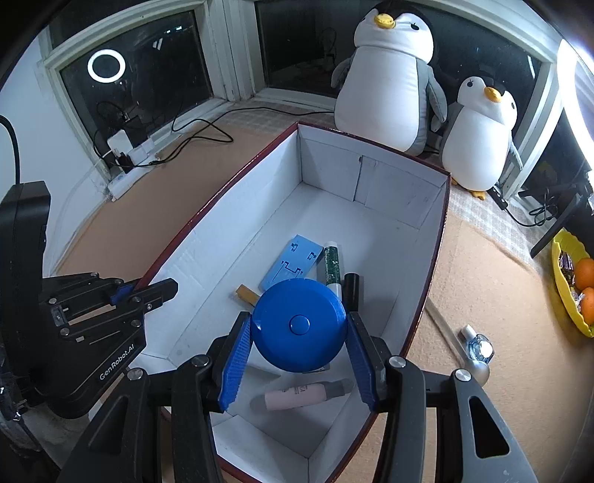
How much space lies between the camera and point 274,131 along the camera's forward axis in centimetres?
41.7

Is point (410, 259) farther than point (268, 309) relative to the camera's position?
Yes

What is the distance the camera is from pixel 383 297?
23.6 cm

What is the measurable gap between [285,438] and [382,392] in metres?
0.170

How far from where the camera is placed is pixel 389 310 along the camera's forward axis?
0.749ft

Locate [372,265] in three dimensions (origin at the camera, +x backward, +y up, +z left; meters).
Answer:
(-0.256, -0.008, -0.087)

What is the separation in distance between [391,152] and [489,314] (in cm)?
23.6

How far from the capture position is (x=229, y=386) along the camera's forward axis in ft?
0.236

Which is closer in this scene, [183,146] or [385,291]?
[385,291]

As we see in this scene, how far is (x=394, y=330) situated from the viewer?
16.4 cm

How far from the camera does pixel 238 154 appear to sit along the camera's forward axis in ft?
1.247

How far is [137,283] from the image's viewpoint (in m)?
0.148

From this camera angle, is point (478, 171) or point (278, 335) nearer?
point (278, 335)

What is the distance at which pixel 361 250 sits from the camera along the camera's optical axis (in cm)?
26.7

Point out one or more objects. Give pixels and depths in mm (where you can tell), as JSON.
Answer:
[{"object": "small glass bottle", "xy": [479, 347]}, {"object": "yellow fruit dish", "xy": [564, 294]}, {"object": "round blue tape measure", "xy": [299, 325], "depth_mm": 110}, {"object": "large open box", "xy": [375, 208], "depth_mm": 294}]

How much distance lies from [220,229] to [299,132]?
0.152 metres

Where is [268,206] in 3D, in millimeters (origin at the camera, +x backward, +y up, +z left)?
(-281, 65, 36)

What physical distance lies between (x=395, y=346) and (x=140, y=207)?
0.426 m
